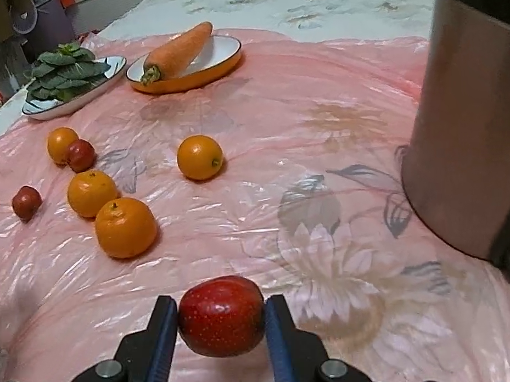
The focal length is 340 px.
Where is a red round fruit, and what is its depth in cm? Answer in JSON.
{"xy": [222, 313], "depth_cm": 11.3}
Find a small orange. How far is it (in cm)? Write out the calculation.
Location: (127, 228)
Endpoints: (111, 200), (139, 255)
Span in pixels = sqrt((139 - 111)^2 + (255 - 200)^2) = 62 px
Physical span ≈ 4.3 cm
Distance = focal length * physical span / span in pixels = 340 * 4.3 / 62 = 23.6 cm
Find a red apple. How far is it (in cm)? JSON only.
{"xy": [81, 154], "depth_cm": 31.9}
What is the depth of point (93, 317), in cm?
20.0
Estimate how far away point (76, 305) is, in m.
0.209
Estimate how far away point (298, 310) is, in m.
0.177
